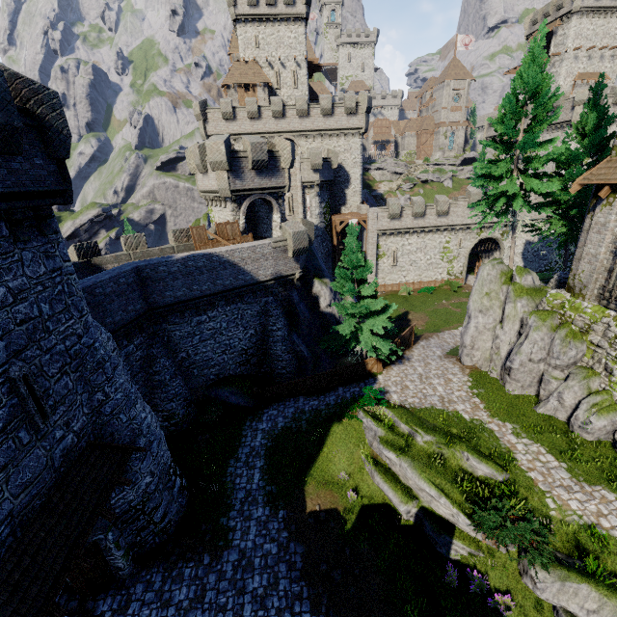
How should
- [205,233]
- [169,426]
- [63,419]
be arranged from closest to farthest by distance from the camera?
1. [63,419]
2. [169,426]
3. [205,233]

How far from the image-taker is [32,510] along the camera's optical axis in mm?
8242

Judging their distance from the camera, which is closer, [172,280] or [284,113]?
[172,280]

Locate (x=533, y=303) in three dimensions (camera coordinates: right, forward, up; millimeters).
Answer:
(13579, 18609, 320)

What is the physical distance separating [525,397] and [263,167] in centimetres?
2260

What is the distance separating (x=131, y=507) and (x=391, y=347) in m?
16.2

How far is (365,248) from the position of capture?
132ft

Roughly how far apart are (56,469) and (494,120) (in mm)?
26853

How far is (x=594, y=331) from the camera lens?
1515 cm

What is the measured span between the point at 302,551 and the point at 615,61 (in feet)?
264

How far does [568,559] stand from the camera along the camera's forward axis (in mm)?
10320

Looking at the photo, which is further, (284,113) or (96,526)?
(284,113)

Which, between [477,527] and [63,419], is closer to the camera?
[63,419]

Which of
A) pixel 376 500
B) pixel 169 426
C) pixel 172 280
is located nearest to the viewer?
pixel 376 500

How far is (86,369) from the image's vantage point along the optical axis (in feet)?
35.4

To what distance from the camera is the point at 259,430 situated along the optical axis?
63.1 ft

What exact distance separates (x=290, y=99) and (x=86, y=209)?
47570 millimetres

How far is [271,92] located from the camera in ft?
156

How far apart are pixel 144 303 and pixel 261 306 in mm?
7846

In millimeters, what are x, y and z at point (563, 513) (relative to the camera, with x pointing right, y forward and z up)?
(9428, 11406, -7574)

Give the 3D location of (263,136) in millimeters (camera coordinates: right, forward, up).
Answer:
(-5649, 38875, 21685)

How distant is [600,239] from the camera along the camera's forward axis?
48.5ft

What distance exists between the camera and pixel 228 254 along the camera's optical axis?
19422 millimetres
